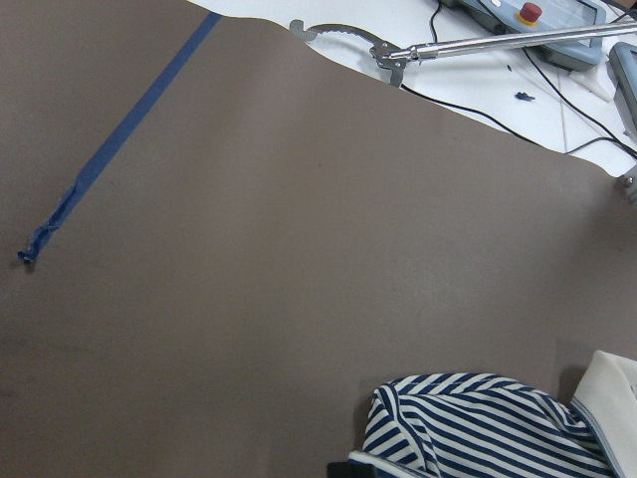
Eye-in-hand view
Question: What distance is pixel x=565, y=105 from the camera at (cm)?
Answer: 65.4

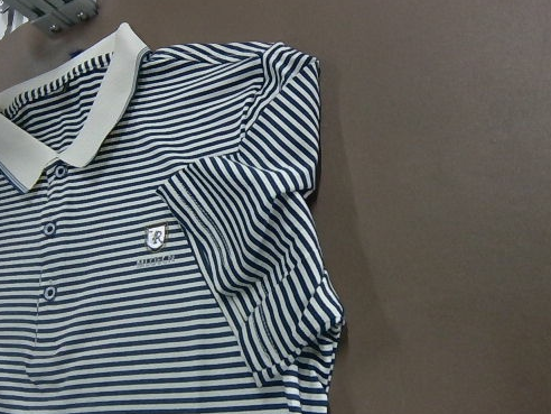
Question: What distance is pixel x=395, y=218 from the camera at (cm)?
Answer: 30.0

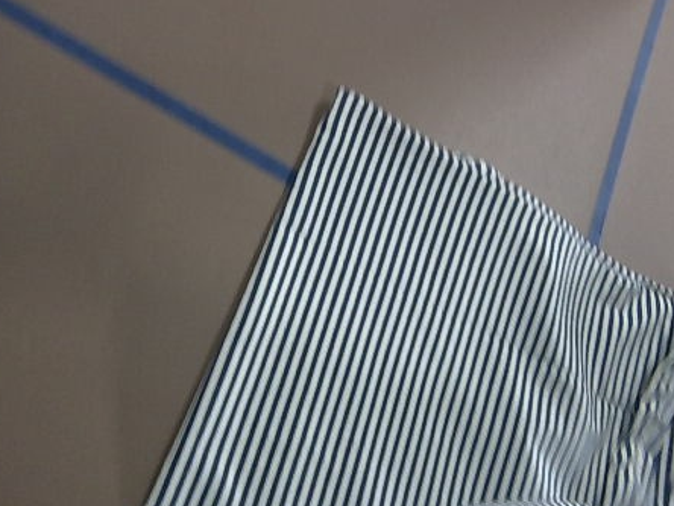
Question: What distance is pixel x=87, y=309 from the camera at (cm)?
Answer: 33.5

